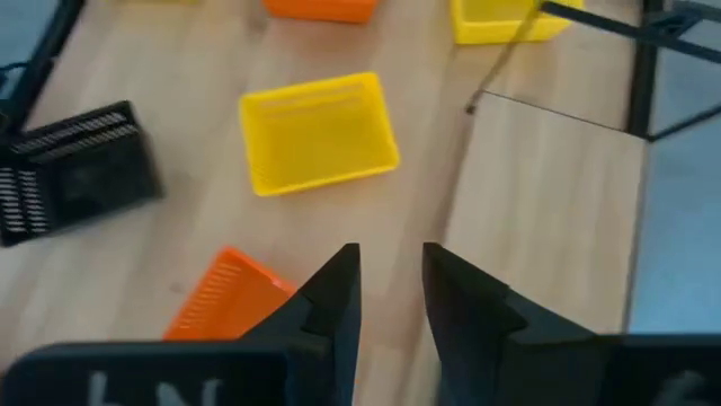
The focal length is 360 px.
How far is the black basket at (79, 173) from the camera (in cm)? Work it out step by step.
Actual span ≈ 10.8 cm
Edge pixels: (52, 125), (83, 220)
Apparent span = √((83 − 52)² + (220 − 125)²) = 100 px
Distance from the camera = focal length × actual span ÷ apparent span = 360 × 10.8 ÷ 100 = 38.9 cm
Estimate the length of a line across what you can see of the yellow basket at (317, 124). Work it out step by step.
Actual span ≈ 16.2 cm
Edge pixels: (246, 147), (389, 120)
Apparent span = √((389 − 246)² + (147 − 120)²) = 146 px
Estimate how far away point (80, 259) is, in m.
0.41
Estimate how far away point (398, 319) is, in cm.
40.8
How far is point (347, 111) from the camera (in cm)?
45.3
